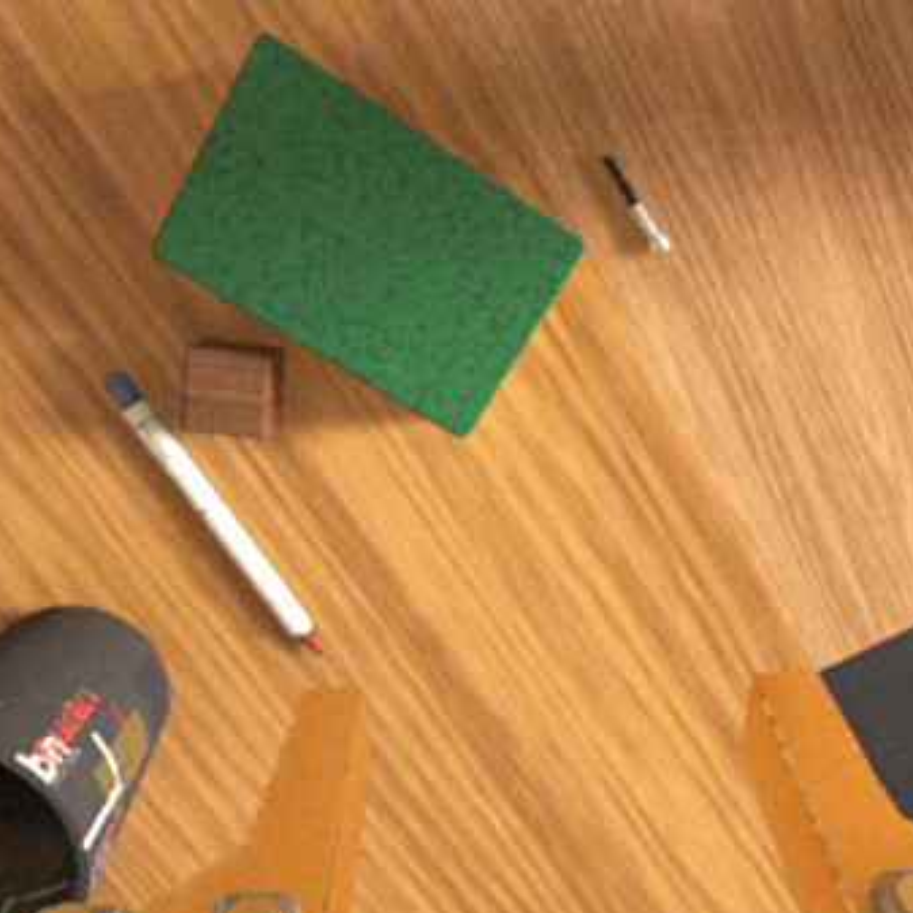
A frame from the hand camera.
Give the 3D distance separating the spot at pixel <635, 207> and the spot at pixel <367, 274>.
3.2in
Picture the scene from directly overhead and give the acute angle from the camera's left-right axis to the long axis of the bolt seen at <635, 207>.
55 degrees
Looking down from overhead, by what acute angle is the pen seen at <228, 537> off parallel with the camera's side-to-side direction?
58 degrees
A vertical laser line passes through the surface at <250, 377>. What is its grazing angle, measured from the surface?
89 degrees
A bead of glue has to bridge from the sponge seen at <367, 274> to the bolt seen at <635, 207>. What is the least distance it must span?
0.7in
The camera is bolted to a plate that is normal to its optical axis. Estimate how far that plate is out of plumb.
76 degrees
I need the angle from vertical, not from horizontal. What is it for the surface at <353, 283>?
90 degrees
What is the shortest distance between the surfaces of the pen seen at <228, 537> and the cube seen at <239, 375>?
0.4in
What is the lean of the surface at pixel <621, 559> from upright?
90 degrees
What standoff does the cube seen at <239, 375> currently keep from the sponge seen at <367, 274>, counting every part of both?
0.4in
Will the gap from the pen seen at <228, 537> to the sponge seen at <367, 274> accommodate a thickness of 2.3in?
no
